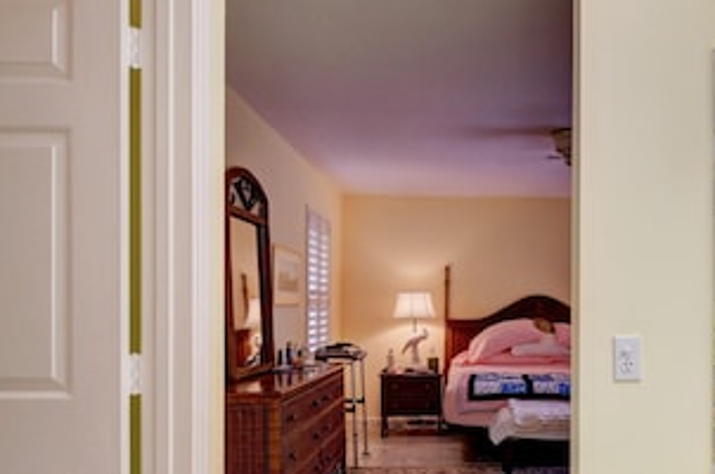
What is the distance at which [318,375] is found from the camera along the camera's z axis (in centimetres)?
407

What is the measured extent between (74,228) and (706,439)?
1.60 meters

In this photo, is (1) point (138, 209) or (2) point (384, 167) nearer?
(1) point (138, 209)

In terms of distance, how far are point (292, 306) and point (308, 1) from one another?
2.69m

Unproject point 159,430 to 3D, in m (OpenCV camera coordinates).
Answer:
(-0.44, 0.46, 1.66)

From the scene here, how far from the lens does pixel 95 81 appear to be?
67.0 inches

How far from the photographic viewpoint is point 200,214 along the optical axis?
5.68 feet

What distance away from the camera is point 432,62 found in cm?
334

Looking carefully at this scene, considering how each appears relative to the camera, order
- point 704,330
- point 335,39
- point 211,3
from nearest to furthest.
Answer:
point 704,330
point 211,3
point 335,39

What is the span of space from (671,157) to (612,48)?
316 mm

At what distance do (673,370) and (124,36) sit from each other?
1531 mm

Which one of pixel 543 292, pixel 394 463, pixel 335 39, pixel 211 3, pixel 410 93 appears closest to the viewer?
pixel 211 3

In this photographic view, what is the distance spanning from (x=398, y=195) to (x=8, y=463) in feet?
18.3

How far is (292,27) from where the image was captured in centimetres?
306

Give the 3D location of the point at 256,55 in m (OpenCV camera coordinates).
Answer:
(-0.42, -0.83, 3.44)

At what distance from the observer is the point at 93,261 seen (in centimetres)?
166

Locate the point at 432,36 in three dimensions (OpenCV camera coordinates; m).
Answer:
(0.36, -0.86, 3.03)

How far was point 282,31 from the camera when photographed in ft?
10.2

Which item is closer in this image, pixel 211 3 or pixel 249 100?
pixel 211 3

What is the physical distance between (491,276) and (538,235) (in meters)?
0.65

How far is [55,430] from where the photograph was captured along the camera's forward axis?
163 cm

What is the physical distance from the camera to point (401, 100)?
3.97 m
